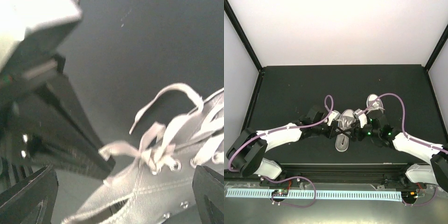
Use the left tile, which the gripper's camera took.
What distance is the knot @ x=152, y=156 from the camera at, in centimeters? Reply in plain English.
The z-distance from the camera to the knot @ x=152, y=156 is 15.1 cm.

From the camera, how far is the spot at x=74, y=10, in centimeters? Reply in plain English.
From the viewpoint of this photo, the spot at x=74, y=10 is 9.2 cm away.

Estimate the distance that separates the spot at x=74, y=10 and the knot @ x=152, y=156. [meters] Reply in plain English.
The direct distance between the spot at x=74, y=10 and the knot @ x=152, y=156 works out to 0.118 m.

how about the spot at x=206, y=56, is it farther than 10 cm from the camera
Yes.

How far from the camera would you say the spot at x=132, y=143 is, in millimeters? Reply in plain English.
The depth of the spot at x=132, y=143 is 240 mm.

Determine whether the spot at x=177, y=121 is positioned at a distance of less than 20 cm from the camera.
Yes.

